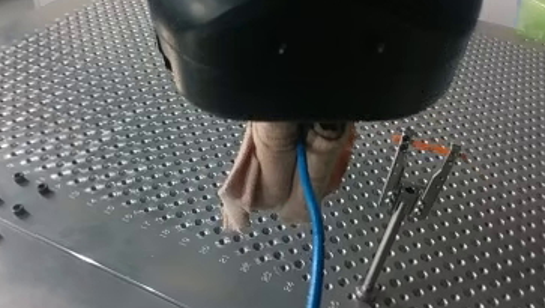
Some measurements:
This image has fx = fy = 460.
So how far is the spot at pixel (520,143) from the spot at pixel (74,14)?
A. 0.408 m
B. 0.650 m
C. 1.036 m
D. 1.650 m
B.
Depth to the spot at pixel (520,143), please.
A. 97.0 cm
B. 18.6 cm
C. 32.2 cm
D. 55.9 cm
D.
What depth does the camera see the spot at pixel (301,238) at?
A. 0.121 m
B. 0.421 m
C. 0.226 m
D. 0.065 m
B.
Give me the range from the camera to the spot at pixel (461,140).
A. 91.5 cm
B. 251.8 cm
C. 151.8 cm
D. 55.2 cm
D.
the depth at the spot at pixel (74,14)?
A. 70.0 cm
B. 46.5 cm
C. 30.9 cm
A.
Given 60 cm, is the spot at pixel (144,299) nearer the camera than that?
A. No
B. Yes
B.
